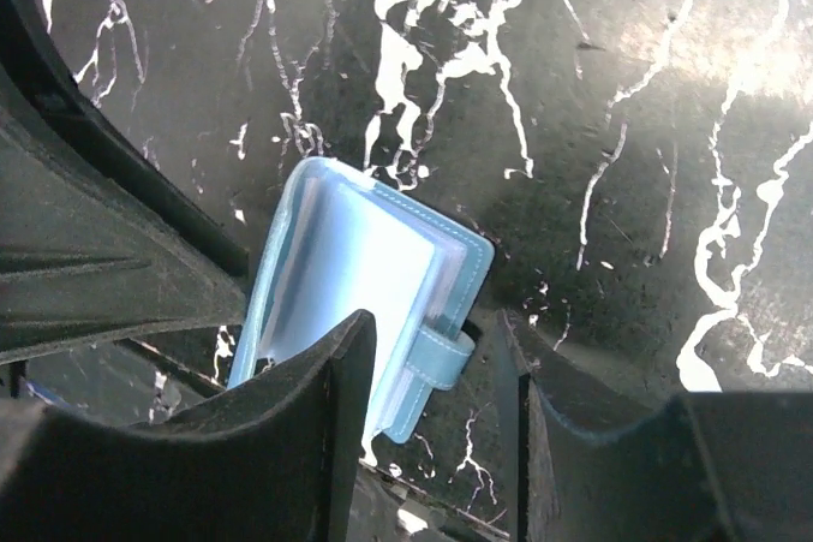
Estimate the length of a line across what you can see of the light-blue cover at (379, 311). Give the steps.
Physical size ≈ 9.8 cm
Endpoints: (260, 264), (472, 349)
Apparent size = sqrt((472 - 260)^2 + (349 - 264)^2) = 228 px
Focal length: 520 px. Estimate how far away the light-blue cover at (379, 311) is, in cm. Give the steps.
Depth = focal length * physical size / apparent size = 520 * 9.8 / 228 = 22.4 cm
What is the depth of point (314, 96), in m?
0.218
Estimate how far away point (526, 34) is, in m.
0.183
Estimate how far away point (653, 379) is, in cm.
19.5
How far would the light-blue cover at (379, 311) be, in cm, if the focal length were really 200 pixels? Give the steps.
Depth = focal length * physical size / apparent size = 200 * 9.8 / 228 = 8.6 cm
